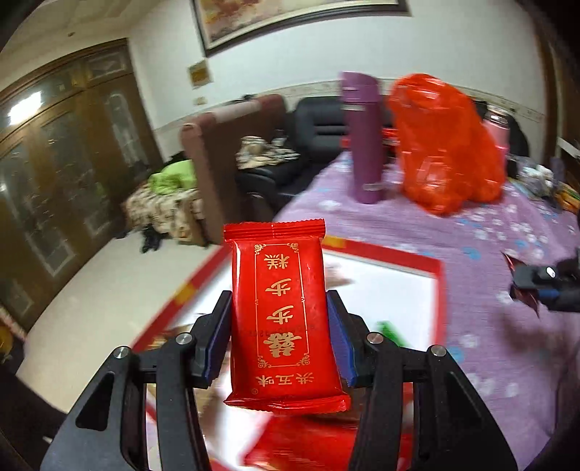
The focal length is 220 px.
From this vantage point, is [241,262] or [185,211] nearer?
[241,262]

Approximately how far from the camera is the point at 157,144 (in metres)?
2.714

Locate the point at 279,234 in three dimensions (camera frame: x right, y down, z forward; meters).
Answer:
(0.000, -0.002, 0.131)

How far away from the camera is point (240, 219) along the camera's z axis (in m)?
1.487

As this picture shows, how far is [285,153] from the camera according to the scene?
1.405 m

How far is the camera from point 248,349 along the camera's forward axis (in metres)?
0.098

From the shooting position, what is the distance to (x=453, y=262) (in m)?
0.225

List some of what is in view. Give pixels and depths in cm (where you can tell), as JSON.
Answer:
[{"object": "red-edged box", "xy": [437, 268], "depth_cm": 20.1}, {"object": "orange-red plastic bag", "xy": [446, 145], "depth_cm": 26.8}, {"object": "red snack packet", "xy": [285, 319], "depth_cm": 10.6}, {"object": "purple flask", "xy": [363, 138], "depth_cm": 30.4}, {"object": "counter", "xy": [489, 355]}]

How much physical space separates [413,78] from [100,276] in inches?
99.98

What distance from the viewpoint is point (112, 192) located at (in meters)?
2.259

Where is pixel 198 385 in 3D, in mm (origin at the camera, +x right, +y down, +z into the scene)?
(-29, 53, 63)

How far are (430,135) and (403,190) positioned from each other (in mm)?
118

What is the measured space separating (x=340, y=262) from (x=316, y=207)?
12.0 centimetres

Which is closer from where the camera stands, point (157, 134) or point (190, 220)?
point (190, 220)

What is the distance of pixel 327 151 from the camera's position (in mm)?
1443

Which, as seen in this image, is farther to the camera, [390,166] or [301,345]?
[390,166]

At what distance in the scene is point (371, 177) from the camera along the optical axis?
0.339 metres

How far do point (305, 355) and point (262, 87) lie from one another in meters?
2.139
